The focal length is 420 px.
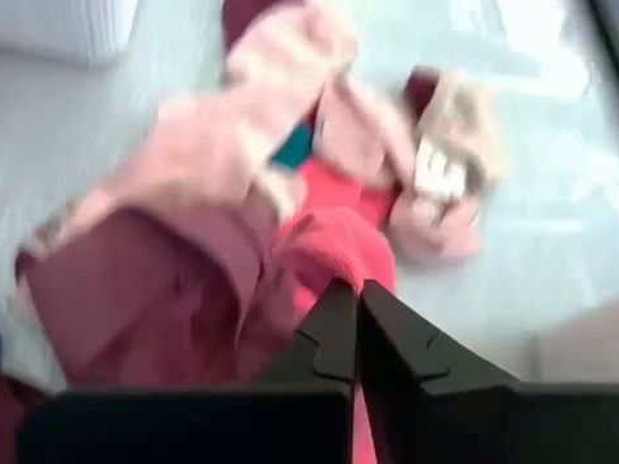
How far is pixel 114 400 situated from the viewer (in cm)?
3.3

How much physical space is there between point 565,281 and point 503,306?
0.066 meters

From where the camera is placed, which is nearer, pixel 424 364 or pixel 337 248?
pixel 424 364

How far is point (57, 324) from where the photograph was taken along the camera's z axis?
182mm

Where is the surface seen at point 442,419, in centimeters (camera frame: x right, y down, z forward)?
(1.7, 2.4, 5.2)

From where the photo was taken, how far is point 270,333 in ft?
0.662

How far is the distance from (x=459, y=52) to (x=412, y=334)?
14.98 inches

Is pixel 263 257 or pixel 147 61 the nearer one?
pixel 263 257

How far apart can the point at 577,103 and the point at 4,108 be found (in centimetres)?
47.3

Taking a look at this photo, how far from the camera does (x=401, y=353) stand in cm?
6.7

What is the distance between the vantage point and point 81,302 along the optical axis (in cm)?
18.4

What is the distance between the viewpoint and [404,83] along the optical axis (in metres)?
0.347

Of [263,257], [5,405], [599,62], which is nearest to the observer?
[5,405]

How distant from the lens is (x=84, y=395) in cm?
3.4

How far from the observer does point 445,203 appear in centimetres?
26.8

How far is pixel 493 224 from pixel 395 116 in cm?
11.5

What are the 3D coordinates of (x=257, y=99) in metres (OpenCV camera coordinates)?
(-0.032, -0.082, 0.260)

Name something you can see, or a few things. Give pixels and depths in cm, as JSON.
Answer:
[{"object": "red garment", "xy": [333, 245], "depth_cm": 11.7}]
